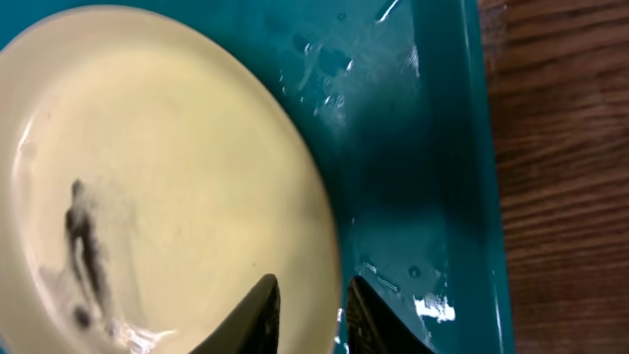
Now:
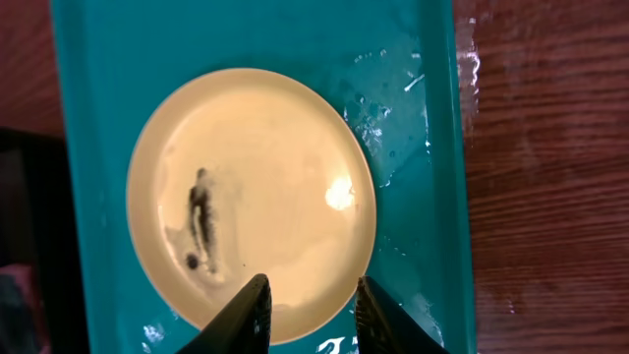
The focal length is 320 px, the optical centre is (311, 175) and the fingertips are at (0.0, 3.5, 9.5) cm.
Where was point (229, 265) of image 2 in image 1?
[131, 323]
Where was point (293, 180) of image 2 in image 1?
[209, 197]
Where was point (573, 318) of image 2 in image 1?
out of view
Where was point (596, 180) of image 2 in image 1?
out of view
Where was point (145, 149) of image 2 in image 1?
out of view
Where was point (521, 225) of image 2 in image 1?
[587, 236]
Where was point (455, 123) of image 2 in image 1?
[472, 67]
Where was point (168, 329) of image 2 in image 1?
out of view
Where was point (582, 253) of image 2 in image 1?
out of view
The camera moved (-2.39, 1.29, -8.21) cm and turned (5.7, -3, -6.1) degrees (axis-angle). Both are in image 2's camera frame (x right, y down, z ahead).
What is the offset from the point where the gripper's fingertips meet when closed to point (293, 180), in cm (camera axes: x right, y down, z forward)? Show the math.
In image 1: (209, 197)
Lens distortion: small
Corrected for the turn = (209, 197) rotated by (-5.7, 3, 6.1) degrees = (223, 219)
Shift in x = 223 - 293 = -70 px
Pixels from centre = 223 - 311 = -88 px
Depth = (focal length * move right - pixels from centre * move ahead) / shift = (320 * (-2.39) - (-88) * (-8.21)) / (-70) = (-764.8 - 722.48) / (-70) = -1487.28 / (-70) = 21.2 cm
Right of the camera = (x - centre x) * depth / focal length = (293 - 311) * 21.2 / 320 = -1.2 cm
Down from the camera = (y - centre y) * depth / focal length = (180 - 175) * 21.2 / 320 = 0.3 cm
From the fingertips = (right, down, depth) - fingertips = (-1.2, 0.3, 21.2) - (0.0, 3.5, 9.5) = (-1.2, -3.2, 11.7) cm
Between the fingers? no
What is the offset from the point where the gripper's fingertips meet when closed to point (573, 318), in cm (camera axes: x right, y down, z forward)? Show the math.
In image 1: out of view, so can't triangulate
Estimated depth: about 17.8 cm
Right of the camera: about 14.8 cm
Down from the camera: about 8.0 cm
From the fingertips = (right, down, depth) - fingertips = (14.8, 8.0, 17.8) - (0.0, 3.5, 9.5) = (14.8, 4.5, 8.3) cm
Between the fingers? no
